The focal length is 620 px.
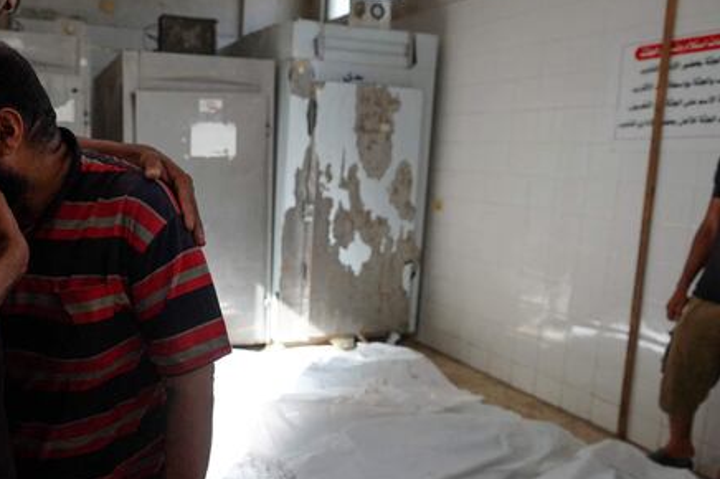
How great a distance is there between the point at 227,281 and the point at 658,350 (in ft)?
7.63

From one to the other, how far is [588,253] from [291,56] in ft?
6.56

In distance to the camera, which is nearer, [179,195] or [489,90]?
[179,195]

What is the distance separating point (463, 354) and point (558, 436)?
128cm

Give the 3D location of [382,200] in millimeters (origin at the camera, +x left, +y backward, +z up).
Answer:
(-127, -4139, 256)

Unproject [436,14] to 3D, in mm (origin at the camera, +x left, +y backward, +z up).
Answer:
(-505, -4331, 1544)

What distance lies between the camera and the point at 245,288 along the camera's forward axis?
12.8 feet

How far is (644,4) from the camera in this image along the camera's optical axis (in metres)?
3.10

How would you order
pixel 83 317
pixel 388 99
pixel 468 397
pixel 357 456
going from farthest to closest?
pixel 388 99, pixel 468 397, pixel 357 456, pixel 83 317

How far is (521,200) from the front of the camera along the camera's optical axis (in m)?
3.76

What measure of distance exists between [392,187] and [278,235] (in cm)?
82

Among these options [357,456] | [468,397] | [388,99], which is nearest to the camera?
[357,456]

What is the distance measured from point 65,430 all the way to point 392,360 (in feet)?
9.86

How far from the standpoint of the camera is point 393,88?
402 cm

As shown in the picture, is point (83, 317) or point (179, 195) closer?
point (83, 317)

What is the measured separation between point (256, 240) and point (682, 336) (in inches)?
90.4

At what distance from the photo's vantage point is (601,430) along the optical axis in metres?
3.32

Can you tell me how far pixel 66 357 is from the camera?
2.88 ft

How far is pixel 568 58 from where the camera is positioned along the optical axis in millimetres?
3452

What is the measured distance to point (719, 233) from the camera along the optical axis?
8.95ft

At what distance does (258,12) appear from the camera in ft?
18.9

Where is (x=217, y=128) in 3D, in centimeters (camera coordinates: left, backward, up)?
(87, -368, 68)
